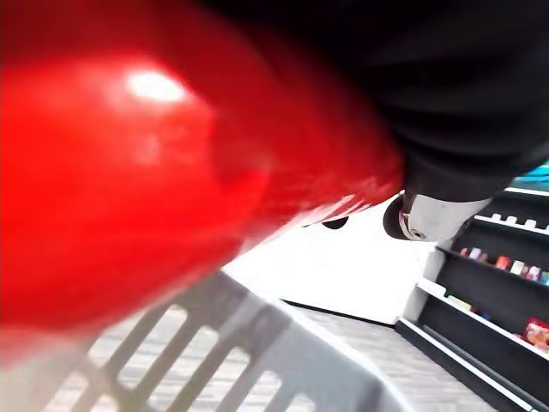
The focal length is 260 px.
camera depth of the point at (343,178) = 0.06 m.
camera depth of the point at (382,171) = 0.08 m.
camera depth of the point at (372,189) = 0.09 m.
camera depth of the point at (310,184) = 0.04 m.
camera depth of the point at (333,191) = 0.07 m.
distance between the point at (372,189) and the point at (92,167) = 0.08 m.
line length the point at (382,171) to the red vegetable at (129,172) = 0.07 m.
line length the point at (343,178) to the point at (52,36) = 0.05 m.
